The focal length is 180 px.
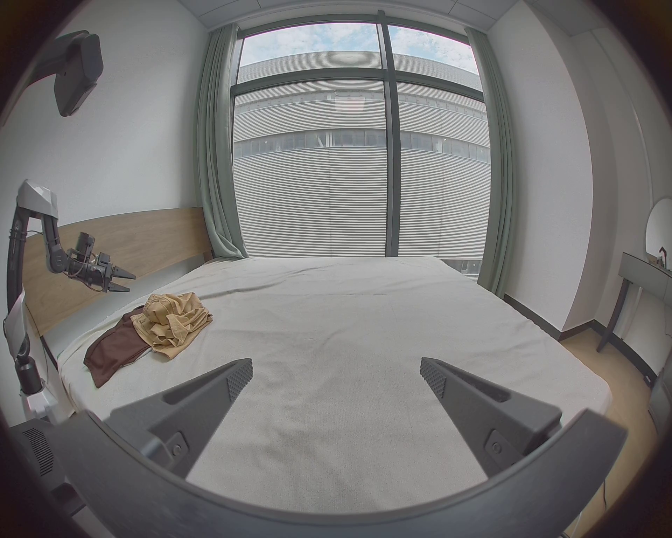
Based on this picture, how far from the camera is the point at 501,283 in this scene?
1283mm

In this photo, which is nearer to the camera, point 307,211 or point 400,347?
point 400,347

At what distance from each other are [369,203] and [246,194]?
1.061 metres

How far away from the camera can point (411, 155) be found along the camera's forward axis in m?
1.248

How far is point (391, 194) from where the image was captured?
1.356 meters

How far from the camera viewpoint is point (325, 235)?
1.520 m

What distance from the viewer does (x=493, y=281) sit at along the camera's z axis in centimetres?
134.2

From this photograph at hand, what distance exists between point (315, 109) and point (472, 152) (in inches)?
56.00

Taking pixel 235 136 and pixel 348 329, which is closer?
pixel 348 329

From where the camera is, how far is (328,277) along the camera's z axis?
1.017 m

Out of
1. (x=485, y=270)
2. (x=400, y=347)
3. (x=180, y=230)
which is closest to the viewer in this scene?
(x=400, y=347)

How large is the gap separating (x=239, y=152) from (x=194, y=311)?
143.4cm

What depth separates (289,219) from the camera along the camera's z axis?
4.841ft

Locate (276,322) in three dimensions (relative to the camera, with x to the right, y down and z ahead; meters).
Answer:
(-0.207, 0.183, 0.606)

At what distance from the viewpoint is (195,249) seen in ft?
4.147

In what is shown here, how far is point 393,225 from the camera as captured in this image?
1407 millimetres

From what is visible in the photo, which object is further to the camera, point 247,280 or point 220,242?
point 220,242

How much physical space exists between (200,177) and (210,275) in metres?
0.856

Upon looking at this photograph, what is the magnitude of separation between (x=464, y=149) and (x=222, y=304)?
2081 millimetres

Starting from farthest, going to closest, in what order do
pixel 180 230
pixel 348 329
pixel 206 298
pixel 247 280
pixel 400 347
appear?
pixel 180 230
pixel 247 280
pixel 206 298
pixel 348 329
pixel 400 347

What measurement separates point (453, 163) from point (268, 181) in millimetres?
1581

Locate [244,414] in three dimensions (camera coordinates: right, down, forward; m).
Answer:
(-0.185, 0.295, 0.284)

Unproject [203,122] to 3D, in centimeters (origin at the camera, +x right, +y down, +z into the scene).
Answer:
(-111.1, -123.7, 104.2)
